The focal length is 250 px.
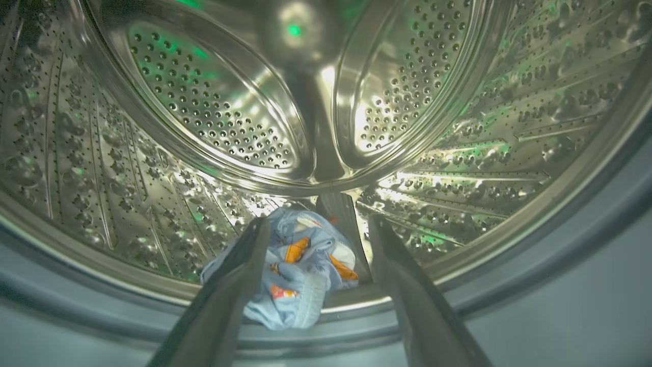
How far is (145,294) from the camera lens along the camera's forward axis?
6.13 inches

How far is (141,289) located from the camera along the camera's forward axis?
155 mm

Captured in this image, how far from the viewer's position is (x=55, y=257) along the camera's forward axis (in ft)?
0.417

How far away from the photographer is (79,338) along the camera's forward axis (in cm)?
12.1

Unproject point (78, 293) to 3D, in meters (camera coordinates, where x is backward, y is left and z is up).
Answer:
(-0.130, 0.137, -0.064)

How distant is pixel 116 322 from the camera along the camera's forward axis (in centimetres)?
13.9

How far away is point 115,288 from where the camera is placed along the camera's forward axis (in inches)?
5.74

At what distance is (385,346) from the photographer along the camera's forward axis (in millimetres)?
162

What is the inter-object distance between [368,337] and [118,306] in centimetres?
15.8

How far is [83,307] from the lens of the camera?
0.129 meters

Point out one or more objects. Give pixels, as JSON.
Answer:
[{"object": "steel drum", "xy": [214, 118]}]

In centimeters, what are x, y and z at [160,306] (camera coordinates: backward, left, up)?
(-15.8, 10.7, -8.4)
